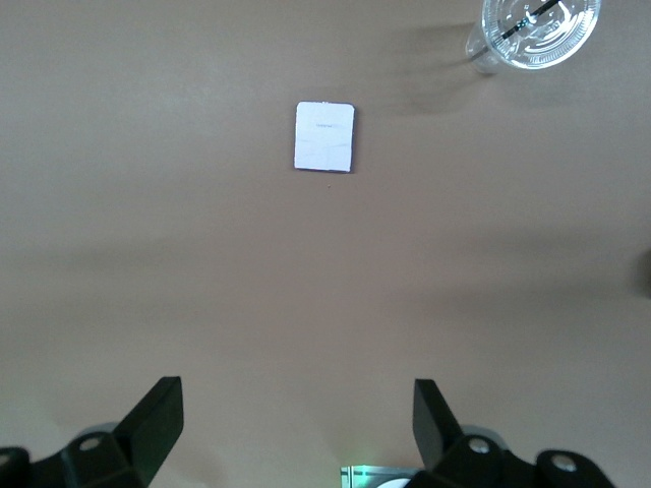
Operator: Estimate depth: the spot at 253,451. Answer in cm.
Robot: about 66.6 cm
Operator: Check whether the spot at 373,52 lies at a greater depth than the spot at 619,409. True or false?
Robot: false
Operator: does the camera sit more than 45 cm from the spot at 602,390
True or false?
Robot: true
Operator: How far away from the viewer does the spot at 510,338 sit? Answer in cm.
Robot: about 57.1 cm
Operator: Tell me how far into the scene the spot at 361,194 sits, measured from the camera. Answer in cm.
Robot: about 53.9 cm
